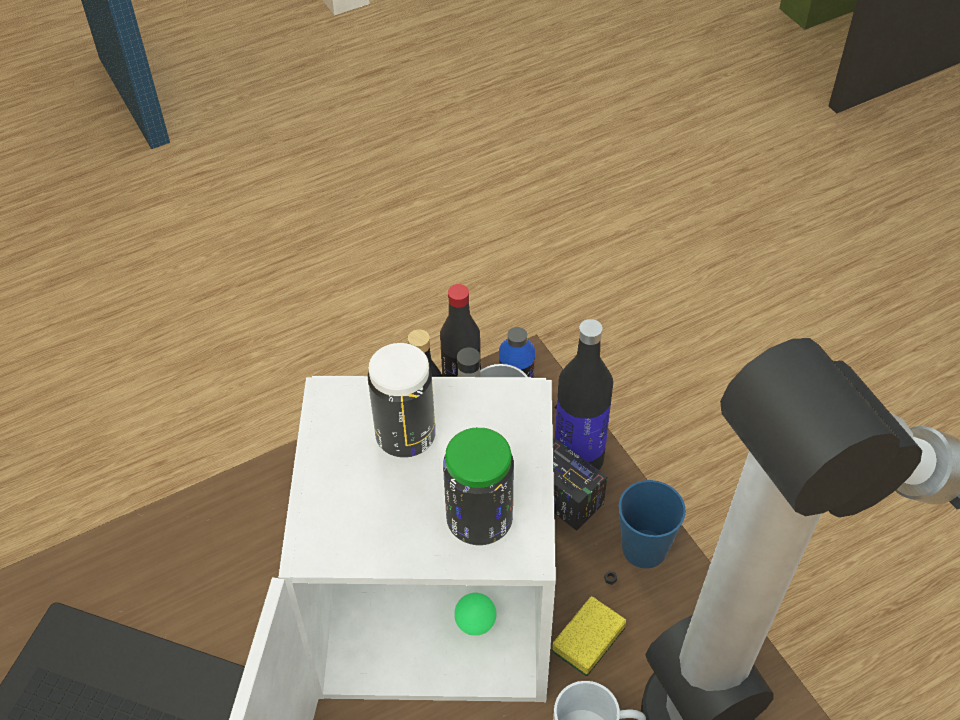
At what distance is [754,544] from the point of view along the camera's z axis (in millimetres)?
1177

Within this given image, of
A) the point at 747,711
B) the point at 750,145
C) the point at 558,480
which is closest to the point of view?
the point at 747,711

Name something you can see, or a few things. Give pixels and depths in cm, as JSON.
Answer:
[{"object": "cup", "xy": [649, 517], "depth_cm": 172.3}, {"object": "sponge", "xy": [589, 636], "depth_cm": 161.8}]

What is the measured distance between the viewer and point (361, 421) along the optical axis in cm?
146.9

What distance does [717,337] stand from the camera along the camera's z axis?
9.475ft

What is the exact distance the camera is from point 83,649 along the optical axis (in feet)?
5.35

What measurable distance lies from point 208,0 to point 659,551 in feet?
8.96

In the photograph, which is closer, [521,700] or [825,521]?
[521,700]

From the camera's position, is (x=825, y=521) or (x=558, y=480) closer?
(x=558, y=480)

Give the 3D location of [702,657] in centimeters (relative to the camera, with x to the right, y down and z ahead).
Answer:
(25.2, 33.7, 137.3)

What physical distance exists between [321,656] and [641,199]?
1.91 metres

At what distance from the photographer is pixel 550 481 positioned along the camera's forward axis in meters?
1.41

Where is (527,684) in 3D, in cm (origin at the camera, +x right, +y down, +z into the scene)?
(6.2, 42.5, 159.0)

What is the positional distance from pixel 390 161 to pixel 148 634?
1891 mm

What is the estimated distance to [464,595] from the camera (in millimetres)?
1672

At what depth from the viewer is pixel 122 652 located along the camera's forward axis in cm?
162.6

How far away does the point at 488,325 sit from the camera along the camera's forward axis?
2.92m

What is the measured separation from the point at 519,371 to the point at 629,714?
54.3 centimetres
